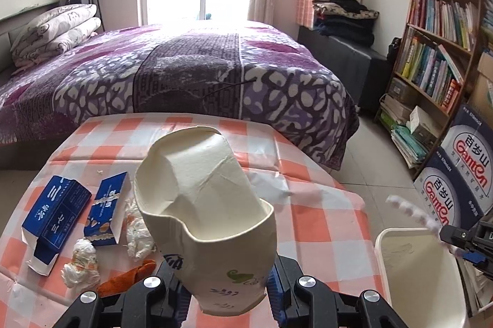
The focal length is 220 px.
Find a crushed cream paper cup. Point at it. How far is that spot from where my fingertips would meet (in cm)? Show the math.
Where the fingertips would meet: pixel (229, 244), depth ≈ 13.1 cm
Crushed cream paper cup: pixel (209, 225), depth ≈ 6.6 cm
Forward = object depth − fingertip depth = 6.6 − 13.1 = -6.5 cm
Right of the fingertips ≈ -0.6 cm
Down from the fingertips ≈ -2.3 cm
Straight-line distance = √(forward² + right² + down²) = √((-6.5)² + (-0.6)² + (-2.3)²) = 6.9 cm
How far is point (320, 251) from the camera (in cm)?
25.6
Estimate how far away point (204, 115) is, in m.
0.456
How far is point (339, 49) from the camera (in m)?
1.100
